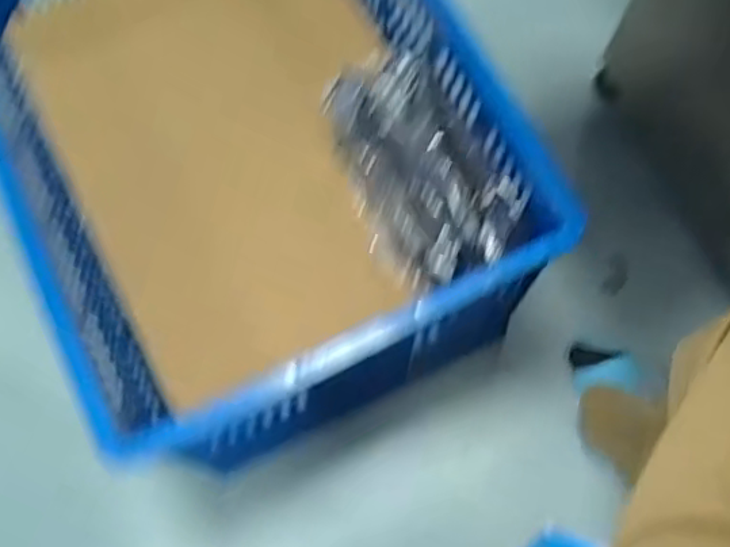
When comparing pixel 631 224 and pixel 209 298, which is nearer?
pixel 209 298

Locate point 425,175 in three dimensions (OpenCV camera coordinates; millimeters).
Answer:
(62, -100, 774)

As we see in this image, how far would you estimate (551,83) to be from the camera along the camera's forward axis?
1.786 m

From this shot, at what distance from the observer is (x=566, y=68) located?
172.9cm

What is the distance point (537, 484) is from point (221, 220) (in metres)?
0.608

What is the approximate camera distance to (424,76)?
78.8 cm

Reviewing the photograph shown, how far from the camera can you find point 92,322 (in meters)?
0.747

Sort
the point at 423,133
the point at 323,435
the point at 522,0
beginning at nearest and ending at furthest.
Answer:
the point at 423,133, the point at 323,435, the point at 522,0

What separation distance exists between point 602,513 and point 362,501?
342 mm

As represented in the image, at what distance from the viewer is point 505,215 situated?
0.768 meters

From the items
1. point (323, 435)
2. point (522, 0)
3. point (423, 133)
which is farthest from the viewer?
point (522, 0)

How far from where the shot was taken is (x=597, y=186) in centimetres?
105.1

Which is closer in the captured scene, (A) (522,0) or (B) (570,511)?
(B) (570,511)

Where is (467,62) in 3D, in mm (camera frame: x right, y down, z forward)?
(108, -222, 798)

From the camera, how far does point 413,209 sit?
2.520 ft

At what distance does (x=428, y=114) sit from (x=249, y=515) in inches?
23.97

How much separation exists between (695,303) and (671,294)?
3.5 cm

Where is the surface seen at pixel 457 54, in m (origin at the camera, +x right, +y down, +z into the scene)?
(0.097, -0.230, 0.798)

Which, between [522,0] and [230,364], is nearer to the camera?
[230,364]

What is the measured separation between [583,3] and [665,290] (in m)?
0.734

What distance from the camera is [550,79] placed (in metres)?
1.773

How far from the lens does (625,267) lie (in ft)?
3.560

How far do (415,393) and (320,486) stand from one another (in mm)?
188
